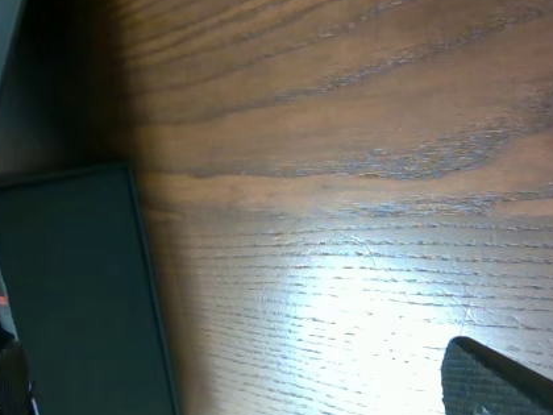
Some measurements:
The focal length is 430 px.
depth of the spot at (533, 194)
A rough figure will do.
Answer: 5 inches.
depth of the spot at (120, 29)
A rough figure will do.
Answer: 8 inches.
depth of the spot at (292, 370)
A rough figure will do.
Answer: 8 inches.
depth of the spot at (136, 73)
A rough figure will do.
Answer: 8 inches.
